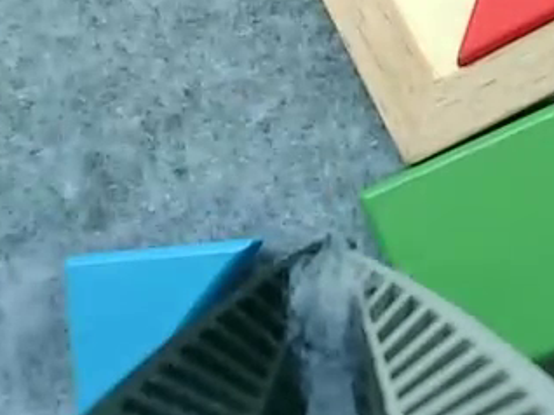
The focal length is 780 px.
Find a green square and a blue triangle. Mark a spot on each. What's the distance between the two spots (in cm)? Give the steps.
Green square: pixel (504, 225), depth ≈ 12.1 cm
Blue triangle: pixel (129, 297), depth ≈ 13.1 cm
Difference in the image plane ≈ 6.2 cm
Depth difference = 13.1 − 12.1 = 1.0 cm
Distance = √(difference in the image plane² + depth difference²) = √(6.2² + 1.0²) = 6.3 cm
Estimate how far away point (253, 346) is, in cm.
10.9
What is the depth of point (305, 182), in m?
0.136
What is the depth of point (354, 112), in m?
0.135
